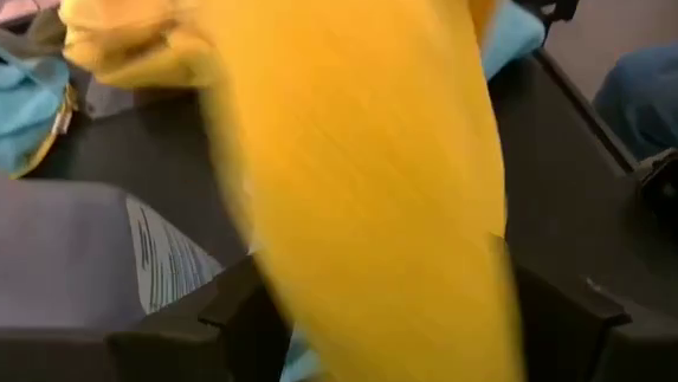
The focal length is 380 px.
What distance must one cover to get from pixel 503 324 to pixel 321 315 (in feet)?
0.118

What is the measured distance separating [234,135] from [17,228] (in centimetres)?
11.5

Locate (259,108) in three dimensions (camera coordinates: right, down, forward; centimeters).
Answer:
(-1.5, -1.5, 7.1)

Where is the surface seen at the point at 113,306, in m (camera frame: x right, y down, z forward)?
(-0.081, 0.042, 0.140)

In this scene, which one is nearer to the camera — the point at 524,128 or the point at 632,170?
the point at 632,170

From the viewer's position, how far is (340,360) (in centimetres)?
7.6

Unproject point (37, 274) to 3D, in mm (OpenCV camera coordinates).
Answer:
(-103, 29, 134)

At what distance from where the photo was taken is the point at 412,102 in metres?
0.071

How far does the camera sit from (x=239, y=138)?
72 millimetres

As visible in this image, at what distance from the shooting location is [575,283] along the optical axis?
0.071 m

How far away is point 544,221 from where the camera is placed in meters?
0.242

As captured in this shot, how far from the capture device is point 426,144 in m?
0.071

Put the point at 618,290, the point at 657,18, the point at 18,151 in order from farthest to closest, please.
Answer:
the point at 657,18, the point at 18,151, the point at 618,290

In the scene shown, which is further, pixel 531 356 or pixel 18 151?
pixel 18 151

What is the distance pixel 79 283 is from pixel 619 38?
1780 mm

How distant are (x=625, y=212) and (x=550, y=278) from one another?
0.699ft

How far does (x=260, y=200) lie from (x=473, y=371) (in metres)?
0.052

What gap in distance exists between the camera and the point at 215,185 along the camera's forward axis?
31.7 centimetres

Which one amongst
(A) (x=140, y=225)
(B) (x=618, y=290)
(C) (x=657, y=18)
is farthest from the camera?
(C) (x=657, y=18)

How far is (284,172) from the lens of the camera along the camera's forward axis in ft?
0.234

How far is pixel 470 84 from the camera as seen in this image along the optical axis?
0.083m

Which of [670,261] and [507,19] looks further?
[507,19]
